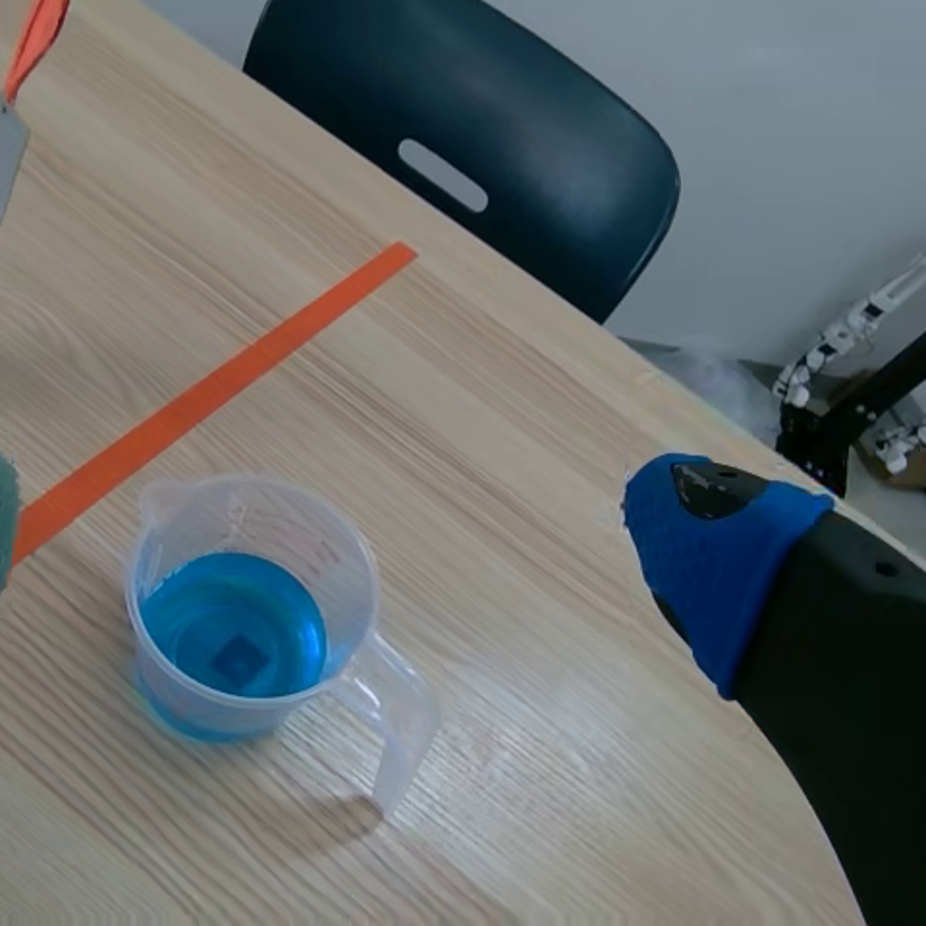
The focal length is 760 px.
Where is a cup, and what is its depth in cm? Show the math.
Pixel: (286, 529)
Edges: (239, 738), (330, 506)
Span in the image = √((330 − 239)² + (738 − 506)²) = 249 px
Physical span ≈ 9.6 cm
Distance from the camera = focal length × physical span / span in the image = 760 × 9.6 / 249 = 29.3 cm
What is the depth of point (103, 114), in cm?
53.3
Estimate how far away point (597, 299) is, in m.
0.669
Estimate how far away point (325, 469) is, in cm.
42.0
